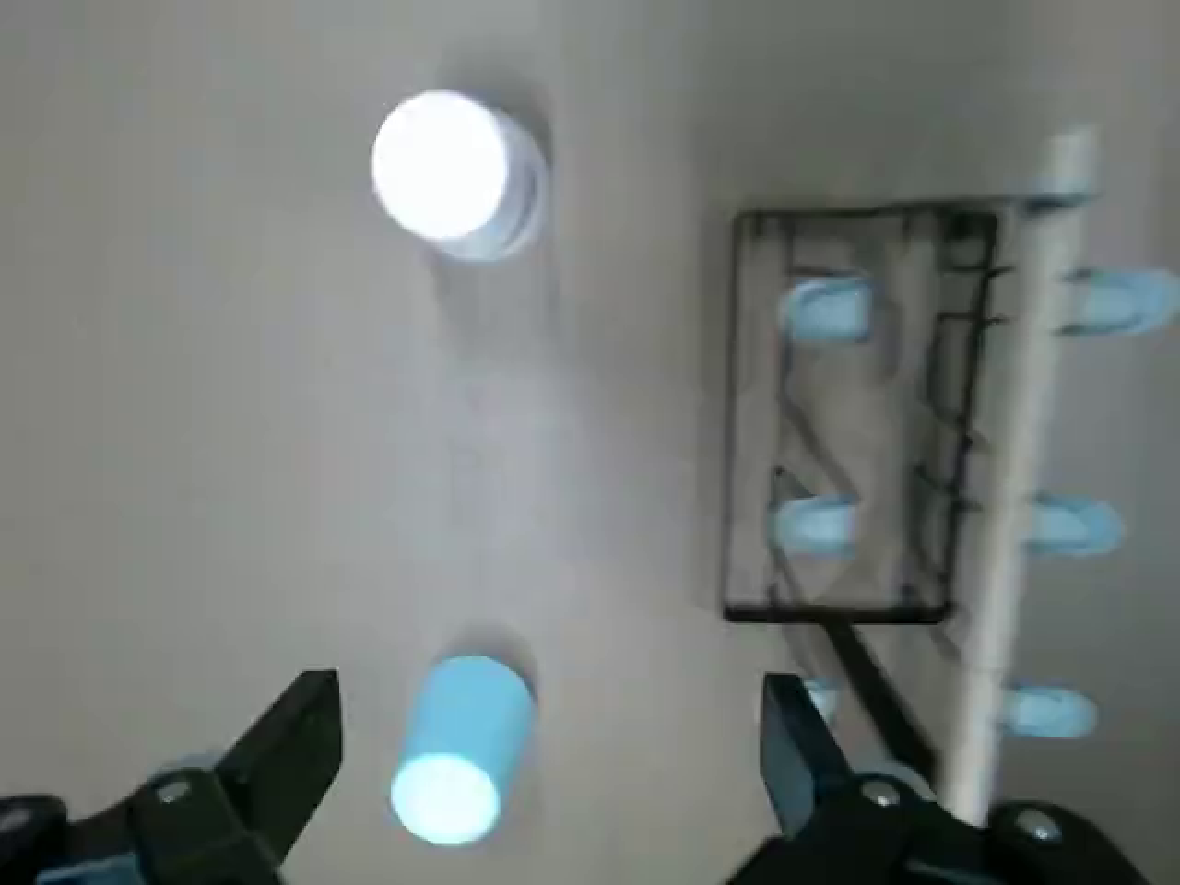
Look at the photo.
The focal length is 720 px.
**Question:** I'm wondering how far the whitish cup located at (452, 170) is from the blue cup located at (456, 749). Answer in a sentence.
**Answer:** The 3D distance between the blue cup located at (456, 749) and the whitish cup located at (452, 170) comes to 11.0 inches.

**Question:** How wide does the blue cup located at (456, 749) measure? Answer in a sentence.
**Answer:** The width of the blue cup located at (456, 749) is 2.5 inches.

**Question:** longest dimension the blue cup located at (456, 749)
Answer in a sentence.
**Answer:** At its longest, the blue cup located at (456, 749) measures roughly 4.1 inches.

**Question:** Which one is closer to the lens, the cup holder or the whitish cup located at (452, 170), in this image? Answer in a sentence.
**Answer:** Weighing the cup holder against the whitish cup located at (452, 170) for camera distance, the nearer is the whitish cup.

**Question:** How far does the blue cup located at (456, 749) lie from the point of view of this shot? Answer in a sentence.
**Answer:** The blue cup located at (456, 749) lies at roughly 14.4 inches from the camera.

